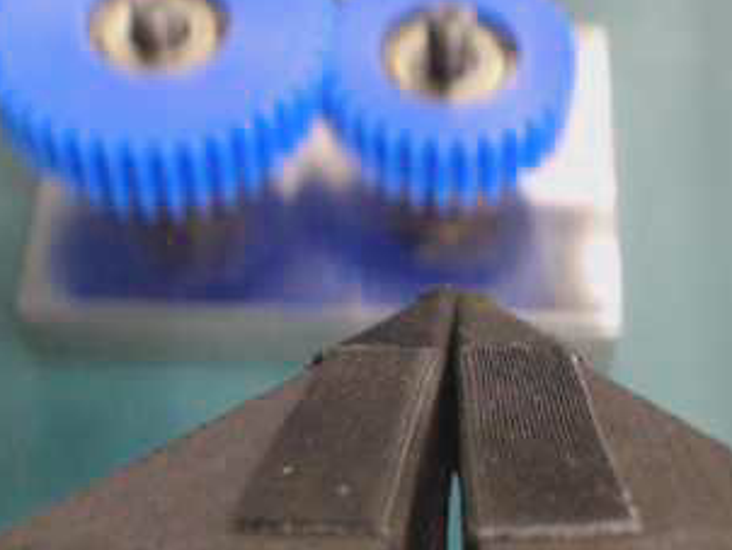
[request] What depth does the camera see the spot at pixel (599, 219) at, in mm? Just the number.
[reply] 417
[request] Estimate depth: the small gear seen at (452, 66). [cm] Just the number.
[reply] 38.2
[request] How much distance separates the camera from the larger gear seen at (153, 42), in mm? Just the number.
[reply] 378
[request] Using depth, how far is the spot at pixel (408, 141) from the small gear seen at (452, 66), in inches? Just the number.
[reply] 0.9
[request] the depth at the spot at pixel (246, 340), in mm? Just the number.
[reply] 408
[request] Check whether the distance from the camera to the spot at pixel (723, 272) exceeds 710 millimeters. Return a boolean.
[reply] False
